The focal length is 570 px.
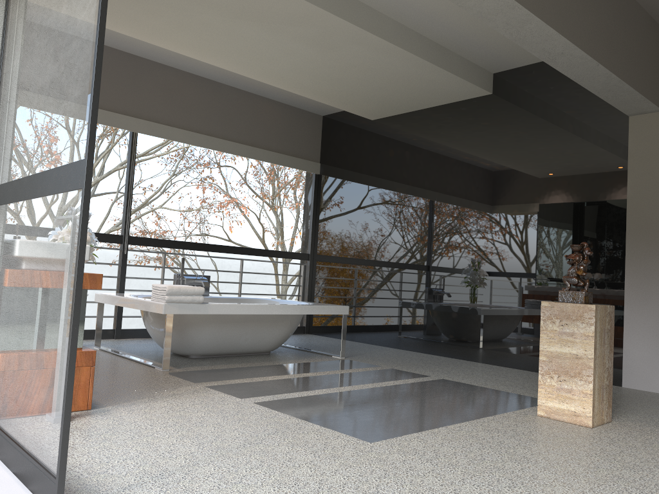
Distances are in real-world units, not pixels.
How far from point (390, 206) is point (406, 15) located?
252cm

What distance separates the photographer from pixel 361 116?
7332mm

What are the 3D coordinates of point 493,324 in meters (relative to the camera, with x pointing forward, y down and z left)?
(5.71, 0.83, -1.64)

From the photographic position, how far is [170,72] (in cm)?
633

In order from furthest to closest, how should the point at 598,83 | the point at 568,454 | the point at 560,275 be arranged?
the point at 560,275, the point at 598,83, the point at 568,454

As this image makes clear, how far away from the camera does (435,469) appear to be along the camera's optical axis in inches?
92.0

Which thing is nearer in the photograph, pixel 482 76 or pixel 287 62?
pixel 287 62

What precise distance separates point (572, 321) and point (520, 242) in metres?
2.30

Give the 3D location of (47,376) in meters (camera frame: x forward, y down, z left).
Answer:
(2.34, 0.55, 1.16)

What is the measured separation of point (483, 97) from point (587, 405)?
3707 mm

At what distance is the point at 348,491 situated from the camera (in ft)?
6.70

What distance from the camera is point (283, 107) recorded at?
7421 mm

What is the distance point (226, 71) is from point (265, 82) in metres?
0.63

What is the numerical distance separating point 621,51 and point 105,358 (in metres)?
4.61

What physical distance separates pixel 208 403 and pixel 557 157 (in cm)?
393

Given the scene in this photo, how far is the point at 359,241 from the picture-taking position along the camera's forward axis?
7166 millimetres

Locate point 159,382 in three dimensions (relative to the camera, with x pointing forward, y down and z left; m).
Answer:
(3.80, 0.94, 1.13)

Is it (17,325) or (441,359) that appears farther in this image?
(441,359)

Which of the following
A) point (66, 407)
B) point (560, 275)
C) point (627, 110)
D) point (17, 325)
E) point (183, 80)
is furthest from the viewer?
point (183, 80)

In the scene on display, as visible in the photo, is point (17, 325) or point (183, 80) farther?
point (183, 80)

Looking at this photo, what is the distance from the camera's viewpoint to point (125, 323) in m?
7.21

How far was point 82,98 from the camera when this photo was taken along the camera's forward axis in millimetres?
3485

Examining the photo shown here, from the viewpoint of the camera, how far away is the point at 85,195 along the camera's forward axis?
176 cm
